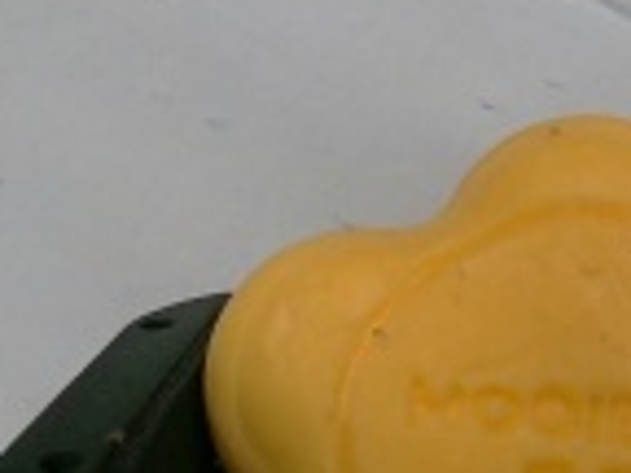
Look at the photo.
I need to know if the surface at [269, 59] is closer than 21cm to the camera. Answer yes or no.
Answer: Yes.
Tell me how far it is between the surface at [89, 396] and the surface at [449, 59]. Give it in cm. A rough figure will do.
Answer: 8
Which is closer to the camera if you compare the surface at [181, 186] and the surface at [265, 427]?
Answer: surface at [265, 427]
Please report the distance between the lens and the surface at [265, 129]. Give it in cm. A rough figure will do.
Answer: 14
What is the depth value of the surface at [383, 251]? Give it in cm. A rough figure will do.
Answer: 7
